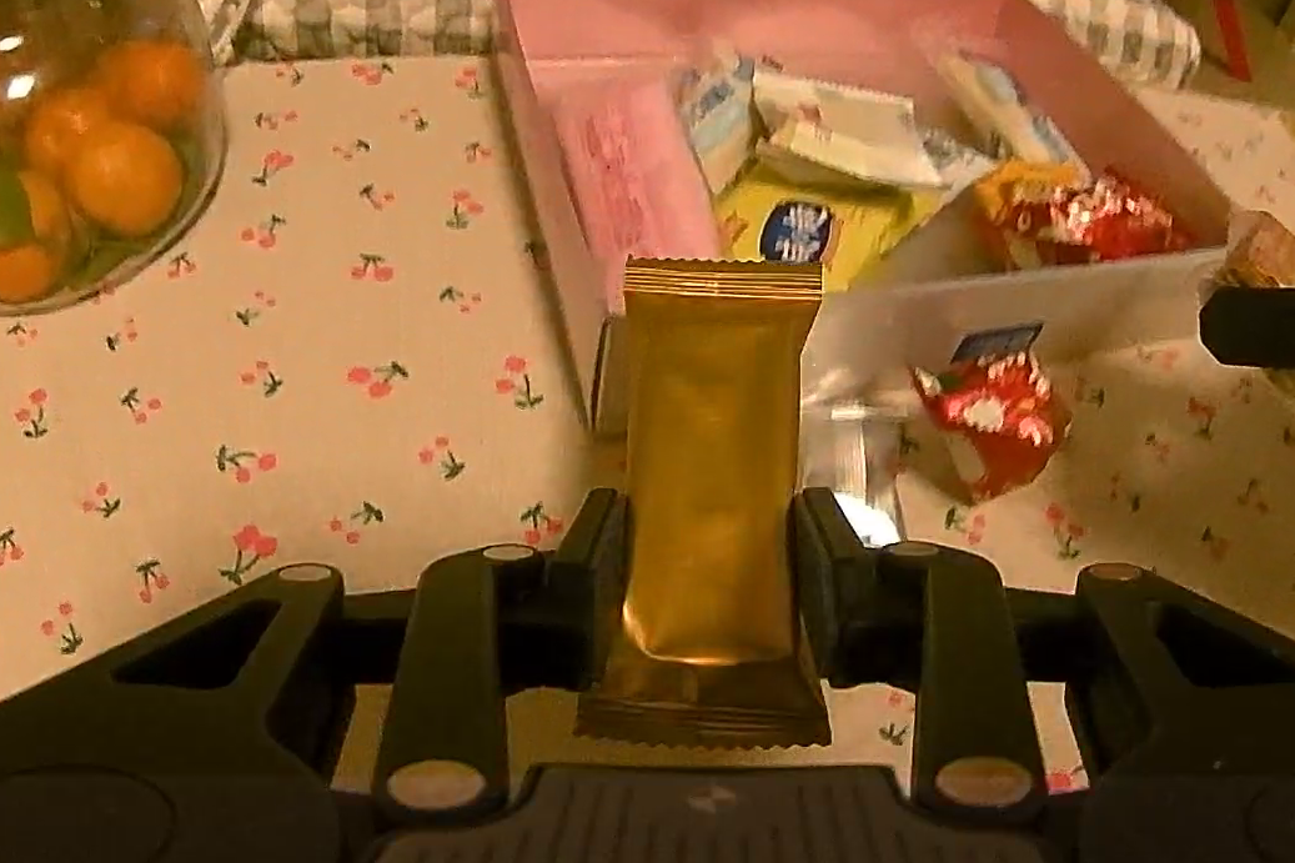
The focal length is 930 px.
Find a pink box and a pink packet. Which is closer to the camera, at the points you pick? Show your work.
Pink box: pixel (573, 24), depth ≈ 37.4 cm
Pink packet: pixel (628, 160), depth ≈ 27.0 cm
Depths: 27.0 < 37.4
Closer to the camera: pink packet
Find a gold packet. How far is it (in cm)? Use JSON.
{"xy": [704, 656], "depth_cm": 13.4}
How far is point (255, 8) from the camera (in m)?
0.339
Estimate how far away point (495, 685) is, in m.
0.074
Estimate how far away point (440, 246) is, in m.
0.300
